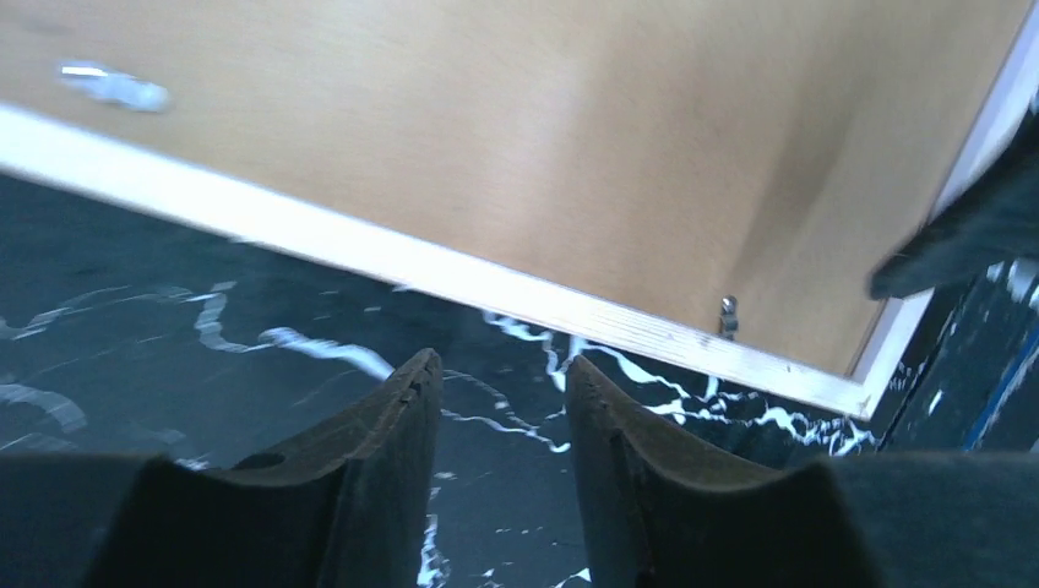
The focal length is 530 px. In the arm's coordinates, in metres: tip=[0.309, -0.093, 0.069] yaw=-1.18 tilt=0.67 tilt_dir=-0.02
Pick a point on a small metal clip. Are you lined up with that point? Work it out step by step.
Small metal clip: at (730, 324)
Spot straight below the gripper: (459, 309)
Error right in the image ≈ 0.114 m
Error up in the image ≈ -0.014 m
Image right, in the arm's axes = (cos(yaw), sin(yaw)) = (cos(-1.18), sin(-1.18)) = (0.381, -0.925)
Image up, in the arm's axes = (-sin(yaw), cos(yaw)) = (0.925, 0.381)
Move = error right × image right + error up × image up = 0.114 × (0.381, -0.925) + (-0.014) × (0.925, 0.381) = (0.030, -0.111) m
New position = tip + move = (0.309, -0.093) + (0.030, -0.111) = (0.339, -0.204) m
Length of the move = √(0.030² + (-0.111)²) = 0.115 m
Lined up (within 0.02 m)? 0.115 ≥ 0.02, so no
